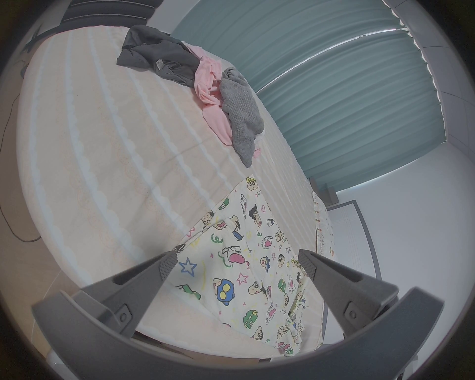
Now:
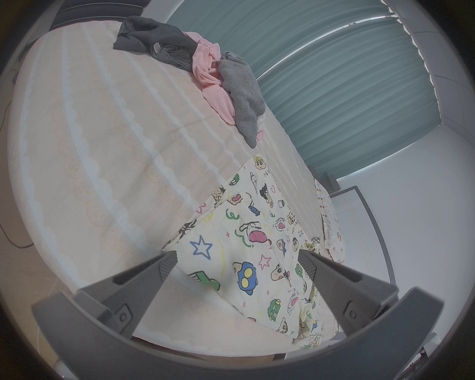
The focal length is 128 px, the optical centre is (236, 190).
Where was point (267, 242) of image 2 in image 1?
[245, 263]
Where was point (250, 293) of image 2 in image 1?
[227, 304]
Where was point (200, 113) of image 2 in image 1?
[197, 137]
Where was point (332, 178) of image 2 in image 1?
[332, 190]
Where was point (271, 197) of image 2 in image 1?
[260, 217]
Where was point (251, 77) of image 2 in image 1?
[251, 98]
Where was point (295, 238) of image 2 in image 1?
[281, 255]
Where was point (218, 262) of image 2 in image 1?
[200, 278]
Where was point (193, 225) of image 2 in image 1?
[182, 249]
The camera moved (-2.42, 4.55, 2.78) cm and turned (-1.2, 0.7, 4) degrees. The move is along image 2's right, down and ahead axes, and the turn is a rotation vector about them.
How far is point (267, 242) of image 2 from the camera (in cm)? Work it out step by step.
In image 1: (245, 263)
Lens distortion: too large to triangulate
Estimated depth: about 18.7 cm
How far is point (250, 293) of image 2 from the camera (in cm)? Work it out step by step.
In image 1: (227, 304)
Lens distortion: too large to triangulate
Estimated depth: about 14.8 cm
